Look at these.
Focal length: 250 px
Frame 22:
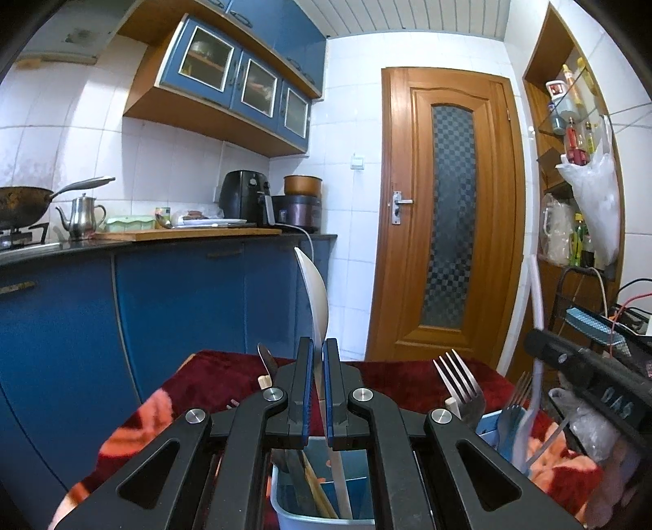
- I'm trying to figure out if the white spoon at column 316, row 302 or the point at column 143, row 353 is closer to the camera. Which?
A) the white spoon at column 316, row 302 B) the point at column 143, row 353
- A
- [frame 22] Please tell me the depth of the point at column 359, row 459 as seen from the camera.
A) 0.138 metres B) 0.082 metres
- A
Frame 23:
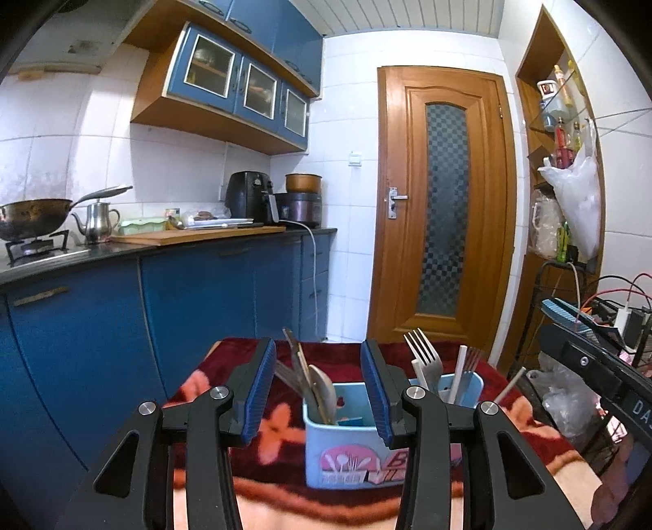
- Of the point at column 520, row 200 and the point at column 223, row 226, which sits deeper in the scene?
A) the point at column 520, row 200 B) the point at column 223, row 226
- A
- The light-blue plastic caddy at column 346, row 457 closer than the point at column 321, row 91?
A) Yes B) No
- A
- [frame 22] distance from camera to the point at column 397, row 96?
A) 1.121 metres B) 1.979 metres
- A
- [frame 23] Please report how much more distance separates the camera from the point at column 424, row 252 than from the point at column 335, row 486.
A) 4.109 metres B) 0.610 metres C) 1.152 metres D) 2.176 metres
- C
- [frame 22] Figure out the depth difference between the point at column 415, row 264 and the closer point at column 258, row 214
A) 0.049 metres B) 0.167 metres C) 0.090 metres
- B
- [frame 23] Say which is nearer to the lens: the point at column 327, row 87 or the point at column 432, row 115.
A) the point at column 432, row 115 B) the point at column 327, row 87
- A
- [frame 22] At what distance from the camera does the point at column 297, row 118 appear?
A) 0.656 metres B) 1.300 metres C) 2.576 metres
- B
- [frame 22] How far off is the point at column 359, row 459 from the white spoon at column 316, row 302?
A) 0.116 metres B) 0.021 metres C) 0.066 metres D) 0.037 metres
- A
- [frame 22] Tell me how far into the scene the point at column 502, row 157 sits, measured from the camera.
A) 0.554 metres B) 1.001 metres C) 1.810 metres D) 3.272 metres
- B
